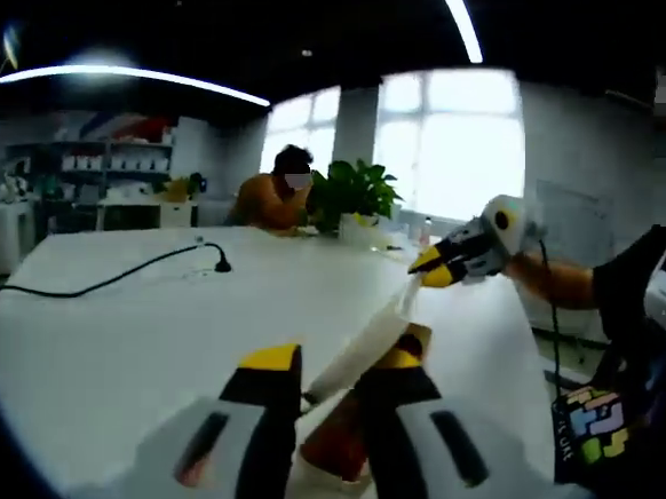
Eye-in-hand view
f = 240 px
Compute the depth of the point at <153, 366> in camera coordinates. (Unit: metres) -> Looks like 0.161 m.
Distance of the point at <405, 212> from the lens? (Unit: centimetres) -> Estimated at 251.8 cm.
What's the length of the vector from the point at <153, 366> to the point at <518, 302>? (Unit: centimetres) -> The distance is about 70.4 cm.
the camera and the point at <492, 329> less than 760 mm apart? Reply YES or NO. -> YES
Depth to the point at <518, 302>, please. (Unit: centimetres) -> That's 45.8 cm.
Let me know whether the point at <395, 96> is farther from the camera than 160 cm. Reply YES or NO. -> YES
